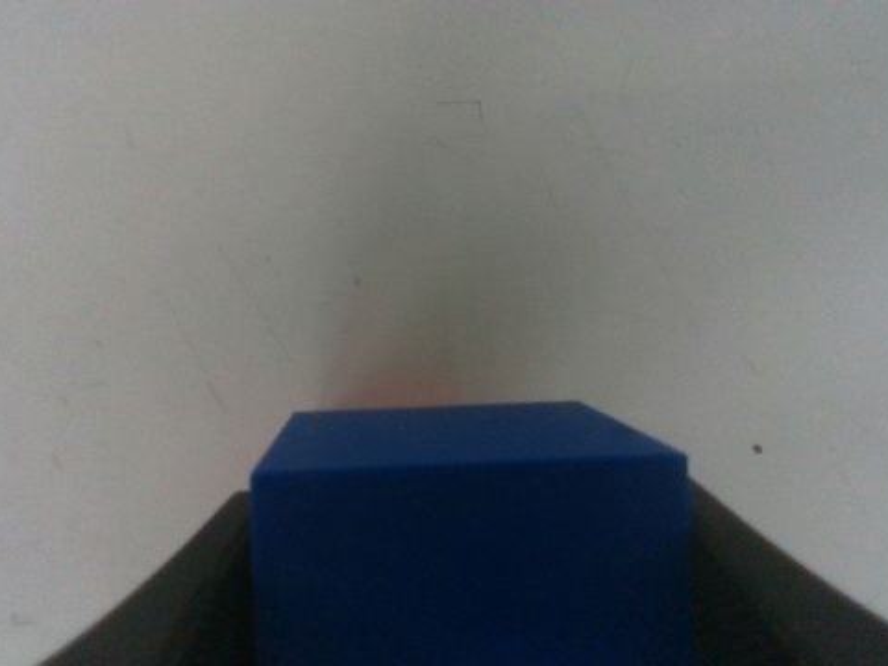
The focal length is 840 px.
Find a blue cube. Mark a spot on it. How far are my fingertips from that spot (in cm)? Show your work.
Where the fingertips would meet: at (471, 538), depth ~ 11.9 cm
Blue cube: at (470, 528), depth ~ 10.3 cm
Forward = object depth - fingertip depth = 10.3 - 11.9 = -1.6 cm
Right of the fingertips ~ -0.1 cm
Down from the fingertips ~ -0.5 cm
Straight-line distance = sqrt(forward**2 + right**2 + down**2) = sqrt((-1.6)**2 + (-0.1)**2 + (-0.5)**2) = 1.7 cm
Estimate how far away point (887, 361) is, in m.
0.279
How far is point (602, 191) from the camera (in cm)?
27.2
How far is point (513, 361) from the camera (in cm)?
26.9
